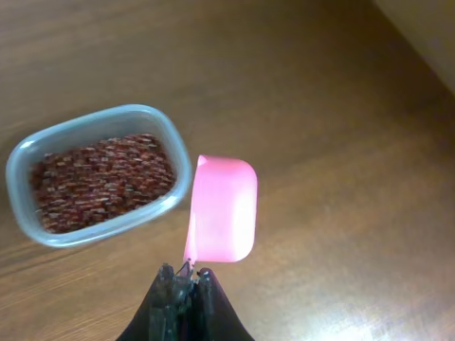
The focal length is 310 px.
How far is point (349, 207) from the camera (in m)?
0.368
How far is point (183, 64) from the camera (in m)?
0.436
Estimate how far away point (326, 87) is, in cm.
43.8
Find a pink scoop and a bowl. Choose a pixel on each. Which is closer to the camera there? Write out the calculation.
Pink scoop: at (220, 238), depth: about 10.1 cm
Bowl: at (121, 121), depth: about 32.2 cm
Compare the depths: 10.1 < 32.2
Answer: pink scoop
